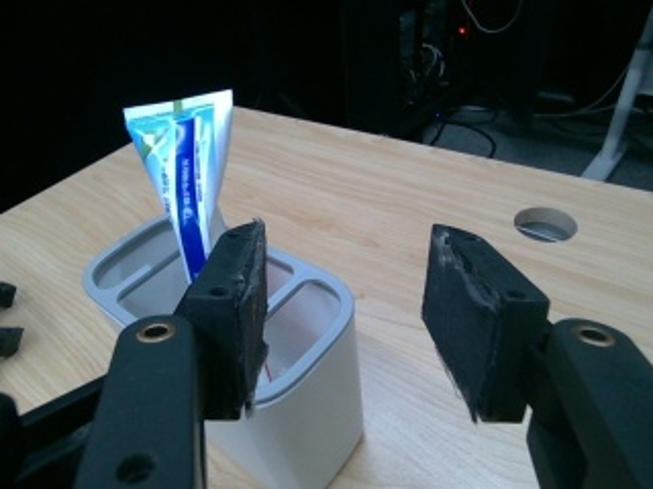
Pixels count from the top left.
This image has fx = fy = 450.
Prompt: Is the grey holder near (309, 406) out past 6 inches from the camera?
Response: yes

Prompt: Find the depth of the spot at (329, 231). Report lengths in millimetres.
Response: 420

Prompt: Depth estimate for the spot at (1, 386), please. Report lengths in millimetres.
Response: 325

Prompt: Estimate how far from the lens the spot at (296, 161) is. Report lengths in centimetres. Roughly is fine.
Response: 52

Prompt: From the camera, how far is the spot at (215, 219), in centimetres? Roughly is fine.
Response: 22

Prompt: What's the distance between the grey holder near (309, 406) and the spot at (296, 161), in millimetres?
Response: 375

